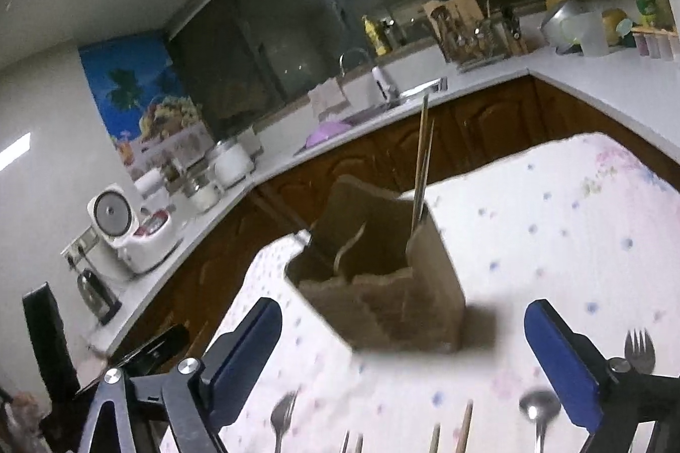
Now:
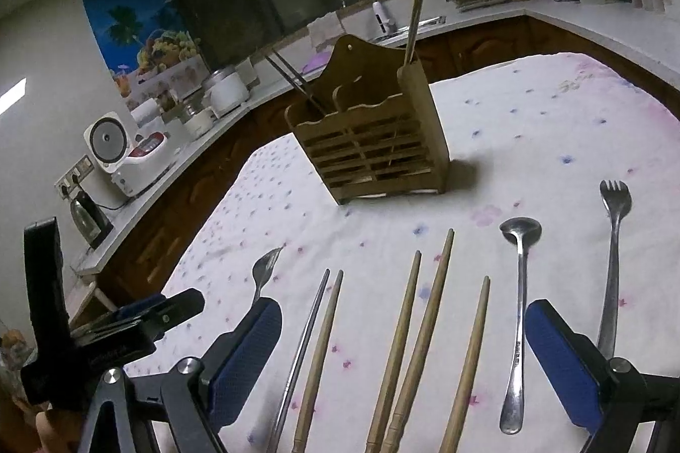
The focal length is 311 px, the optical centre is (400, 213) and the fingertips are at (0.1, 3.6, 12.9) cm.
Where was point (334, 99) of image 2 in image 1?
[337, 267]
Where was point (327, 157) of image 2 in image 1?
[336, 316]
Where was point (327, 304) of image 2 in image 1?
out of view
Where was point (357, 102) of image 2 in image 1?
[363, 266]
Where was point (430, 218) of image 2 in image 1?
[448, 383]
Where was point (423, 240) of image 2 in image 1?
[442, 411]
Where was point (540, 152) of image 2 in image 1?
[562, 294]
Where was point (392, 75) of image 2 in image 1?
[399, 234]
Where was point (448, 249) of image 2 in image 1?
[466, 424]
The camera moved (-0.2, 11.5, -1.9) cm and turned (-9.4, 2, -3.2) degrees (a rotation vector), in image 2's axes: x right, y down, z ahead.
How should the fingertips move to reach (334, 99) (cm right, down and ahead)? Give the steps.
In image 1: (337, 267)
Lens distortion: too large to triangulate
Estimated depth ~ 28.5 cm
Right of the camera ~ -6.5 cm
Down from the camera ~ -11.2 cm
Offset = (right, down, depth) - fingertips = (-6.5, -11.2, 28.5) - (0.1, 3.6, 12.9) = (-6.6, -14.8, 15.6) cm
Between the fingers? no
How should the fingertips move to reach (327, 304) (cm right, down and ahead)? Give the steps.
In image 1: out of view, so can't triangulate
Estimated depth ~ 26.4 cm
Right of the camera ~ -6.5 cm
Down from the camera ~ 8.1 cm
Offset = (right, down, depth) - fingertips = (-6.5, 8.1, 26.4) - (0.1, 3.6, 12.9) = (-6.6, 4.5, 13.5) cm
Between the fingers? no
